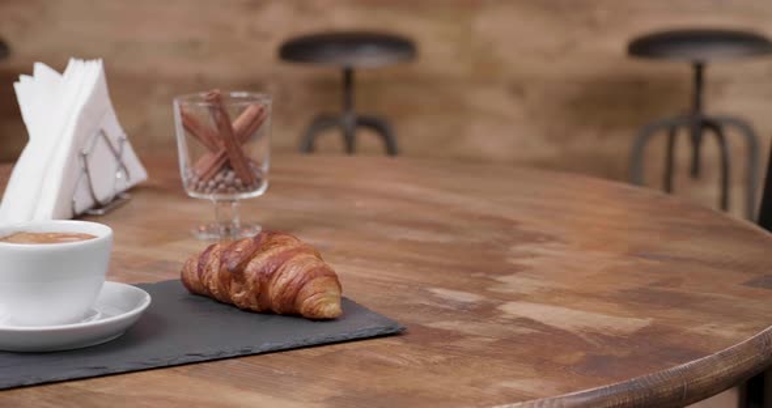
Please tell me the depth of the napkin holder at x=88, y=173 as seen from the camera. 5.8 ft.
what is distance of the glass tumbler at x=224, y=154 to the camera 5.7 ft.
point x=43, y=296 further than 3 ft from cam Yes.
What's the camera's distance to point x=435, y=343? 4.9 ft.
